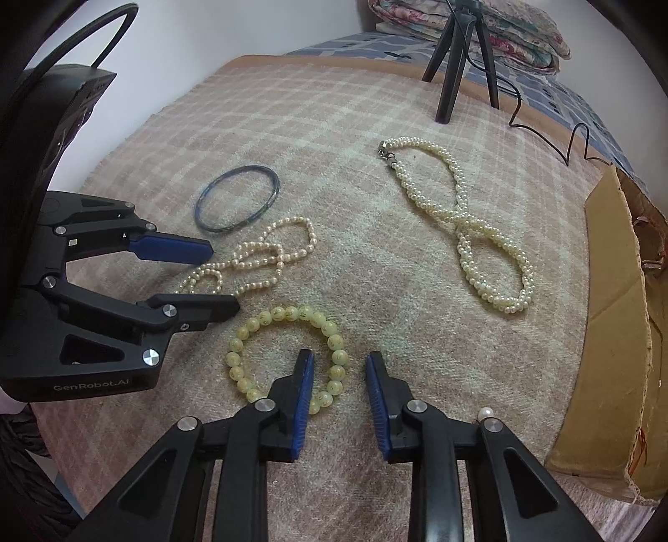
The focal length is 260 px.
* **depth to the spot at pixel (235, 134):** 21.9 cm
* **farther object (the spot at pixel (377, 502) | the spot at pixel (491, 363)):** the spot at pixel (491, 363)
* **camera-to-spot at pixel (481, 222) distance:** 13.8 cm
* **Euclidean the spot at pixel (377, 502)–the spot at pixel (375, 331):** 8.8 cm
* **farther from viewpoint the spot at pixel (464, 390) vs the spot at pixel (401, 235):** the spot at pixel (401, 235)
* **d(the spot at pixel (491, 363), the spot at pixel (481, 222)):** 8.5 cm
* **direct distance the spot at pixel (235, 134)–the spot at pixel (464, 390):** 29.3 cm
